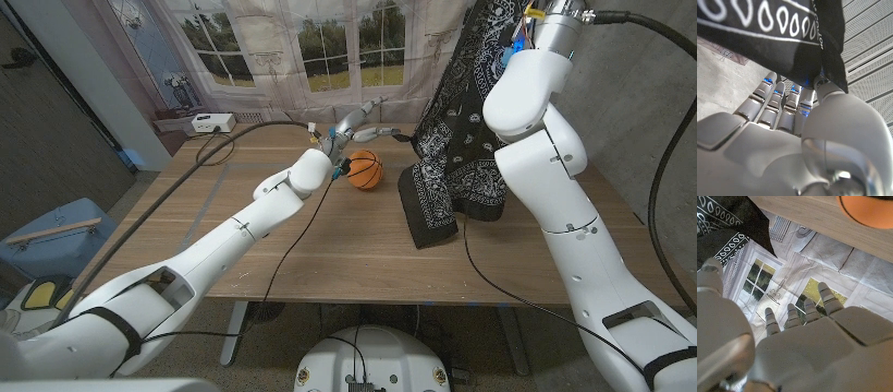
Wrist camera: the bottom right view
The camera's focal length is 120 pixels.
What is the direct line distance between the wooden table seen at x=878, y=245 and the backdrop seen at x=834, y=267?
13.7 centimeters
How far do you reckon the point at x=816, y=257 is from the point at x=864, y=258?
16.5 centimeters
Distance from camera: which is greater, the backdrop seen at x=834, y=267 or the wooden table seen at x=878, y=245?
The backdrop
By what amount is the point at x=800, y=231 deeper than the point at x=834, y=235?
10.8 centimeters
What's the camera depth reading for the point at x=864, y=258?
45.2 centimeters
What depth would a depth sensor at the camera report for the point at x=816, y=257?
52.3 centimeters
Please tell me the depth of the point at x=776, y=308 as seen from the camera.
54.9 centimeters
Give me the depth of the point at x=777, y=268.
60.2 centimeters
